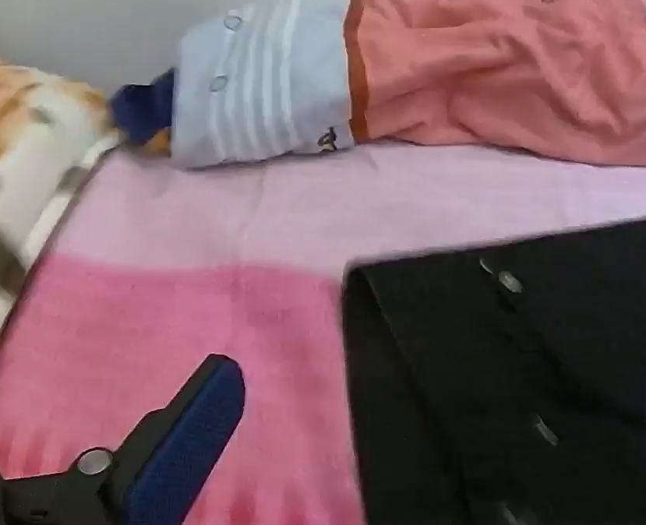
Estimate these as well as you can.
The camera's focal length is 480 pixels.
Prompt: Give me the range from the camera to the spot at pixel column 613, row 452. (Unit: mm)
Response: roughly 191 millimetres

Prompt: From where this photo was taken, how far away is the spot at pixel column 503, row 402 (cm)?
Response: roughly 22.5 centimetres

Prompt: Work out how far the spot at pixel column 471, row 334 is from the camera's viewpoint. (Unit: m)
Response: roughly 0.255 metres

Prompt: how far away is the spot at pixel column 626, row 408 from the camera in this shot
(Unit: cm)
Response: roughly 20.8 centimetres

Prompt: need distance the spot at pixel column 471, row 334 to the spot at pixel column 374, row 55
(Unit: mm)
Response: roughly 217 millimetres

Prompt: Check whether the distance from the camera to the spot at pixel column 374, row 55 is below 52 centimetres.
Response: yes

